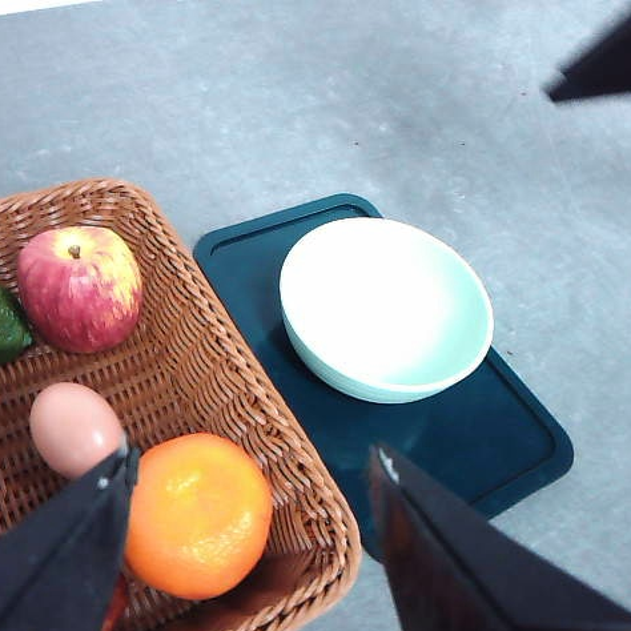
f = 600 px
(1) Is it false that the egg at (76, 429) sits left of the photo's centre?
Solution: no
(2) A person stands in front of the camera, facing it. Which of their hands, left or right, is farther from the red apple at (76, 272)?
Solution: left
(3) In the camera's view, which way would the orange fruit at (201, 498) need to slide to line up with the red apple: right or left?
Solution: left
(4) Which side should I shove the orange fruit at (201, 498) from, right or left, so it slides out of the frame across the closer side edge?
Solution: right
